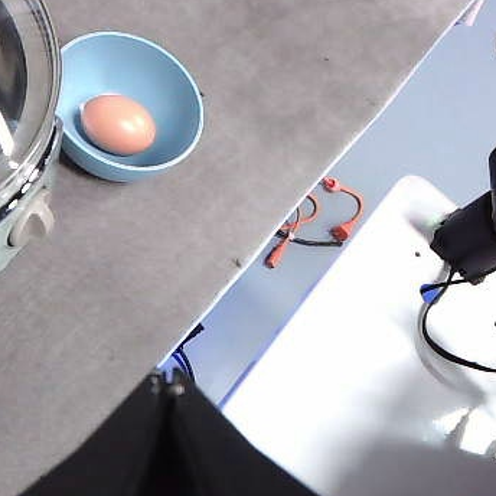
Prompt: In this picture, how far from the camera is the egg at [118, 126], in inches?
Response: Roughly 19.3 in.

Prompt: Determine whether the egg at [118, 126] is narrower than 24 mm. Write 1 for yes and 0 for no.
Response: 0

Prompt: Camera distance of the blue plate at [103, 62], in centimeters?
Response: Roughly 50.9 cm from the viewpoint.

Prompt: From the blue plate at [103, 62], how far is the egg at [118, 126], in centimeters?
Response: Around 5.7 cm.

